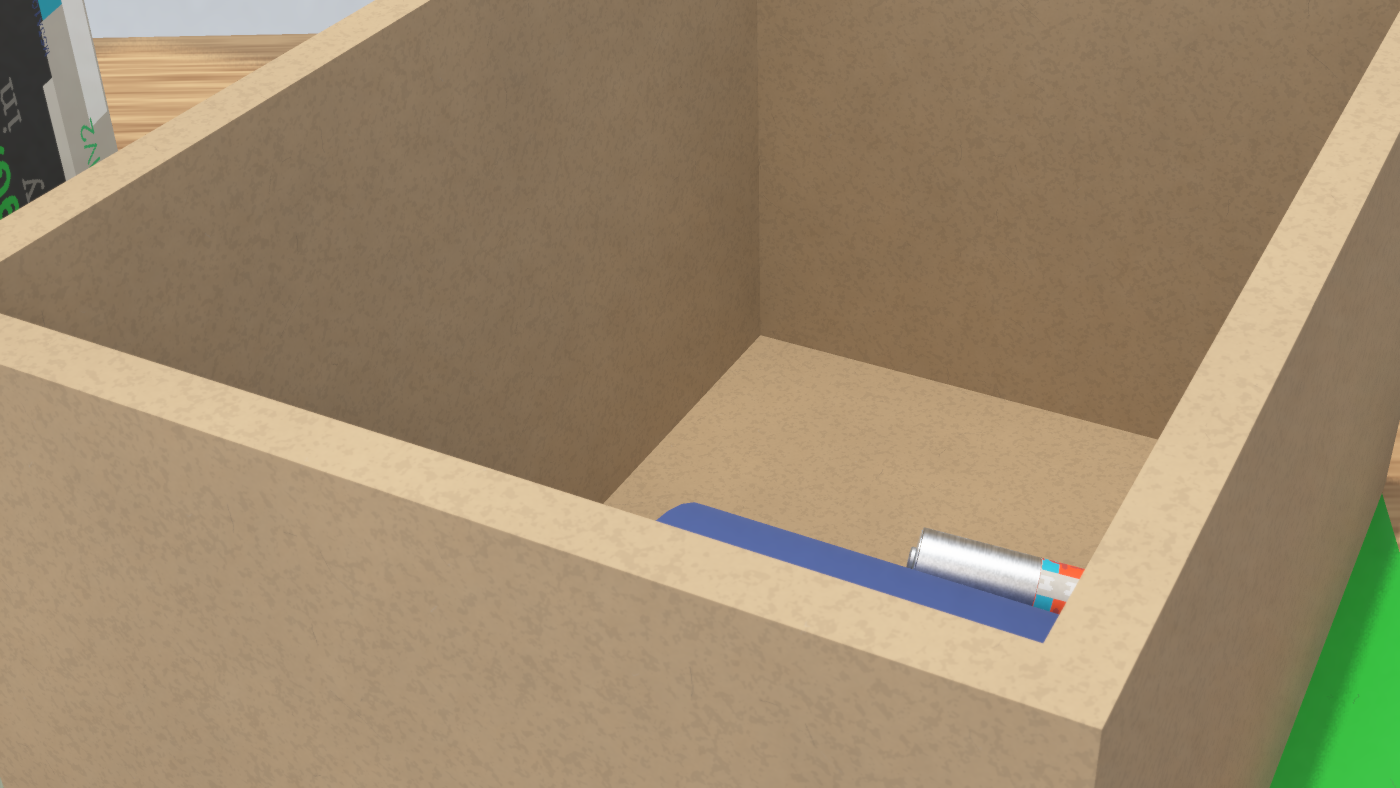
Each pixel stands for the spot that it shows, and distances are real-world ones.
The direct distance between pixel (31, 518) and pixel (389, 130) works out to 124 mm.
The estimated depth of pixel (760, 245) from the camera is 564 mm.
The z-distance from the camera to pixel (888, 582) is 361 mm.
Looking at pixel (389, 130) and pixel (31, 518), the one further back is pixel (389, 130).
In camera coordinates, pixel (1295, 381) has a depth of 279 mm.
